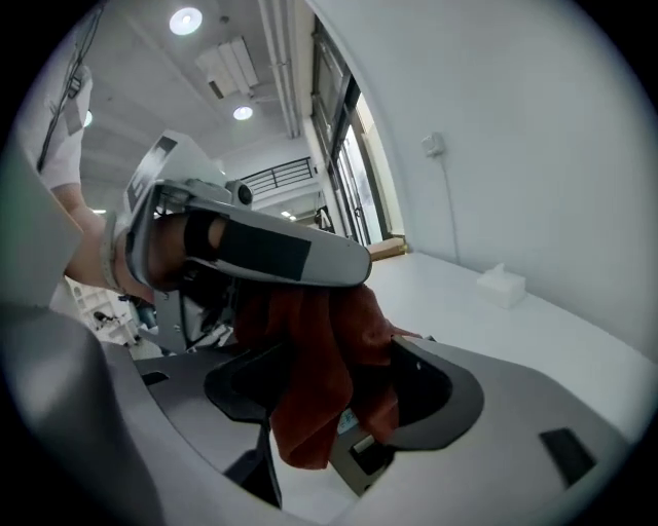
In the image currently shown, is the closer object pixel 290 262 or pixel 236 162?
pixel 290 262

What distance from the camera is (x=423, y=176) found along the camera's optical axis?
2.019 ft

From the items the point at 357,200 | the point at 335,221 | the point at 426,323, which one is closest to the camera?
the point at 426,323

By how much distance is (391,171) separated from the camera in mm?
831

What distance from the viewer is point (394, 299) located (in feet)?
1.531

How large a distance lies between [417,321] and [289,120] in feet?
19.337

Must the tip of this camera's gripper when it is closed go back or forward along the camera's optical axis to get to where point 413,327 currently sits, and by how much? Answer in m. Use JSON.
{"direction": "forward", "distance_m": 0.215}

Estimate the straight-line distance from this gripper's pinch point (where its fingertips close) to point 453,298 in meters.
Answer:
0.419

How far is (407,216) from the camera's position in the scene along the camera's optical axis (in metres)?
0.838

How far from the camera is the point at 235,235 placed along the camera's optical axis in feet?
0.187

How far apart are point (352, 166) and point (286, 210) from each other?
3.472 meters

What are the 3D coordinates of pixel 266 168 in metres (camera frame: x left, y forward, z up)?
(2.306, 4.607, 3.157)

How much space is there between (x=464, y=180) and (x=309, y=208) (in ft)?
16.935

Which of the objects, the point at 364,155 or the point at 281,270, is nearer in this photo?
the point at 281,270

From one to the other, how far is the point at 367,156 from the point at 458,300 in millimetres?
1873

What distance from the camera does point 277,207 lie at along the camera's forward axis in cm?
508.7

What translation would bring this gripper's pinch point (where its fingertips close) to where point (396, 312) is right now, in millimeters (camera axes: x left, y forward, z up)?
(-176, 291, -88)

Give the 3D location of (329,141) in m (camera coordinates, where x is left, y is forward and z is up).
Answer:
(0.096, 2.595, 2.350)

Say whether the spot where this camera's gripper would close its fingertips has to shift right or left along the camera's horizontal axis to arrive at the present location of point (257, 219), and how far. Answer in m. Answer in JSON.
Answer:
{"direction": "left", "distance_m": 0.025}

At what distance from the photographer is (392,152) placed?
74.9 centimetres

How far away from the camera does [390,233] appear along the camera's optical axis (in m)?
1.806

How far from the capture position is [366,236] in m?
2.592

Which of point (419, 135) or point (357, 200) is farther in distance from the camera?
point (357, 200)

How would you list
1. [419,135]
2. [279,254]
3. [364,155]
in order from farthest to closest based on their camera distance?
1. [364,155]
2. [419,135]
3. [279,254]

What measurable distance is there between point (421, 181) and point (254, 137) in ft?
19.794

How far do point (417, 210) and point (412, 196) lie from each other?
0.078 m

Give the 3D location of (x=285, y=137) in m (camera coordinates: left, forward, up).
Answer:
(1.696, 4.401, 4.301)
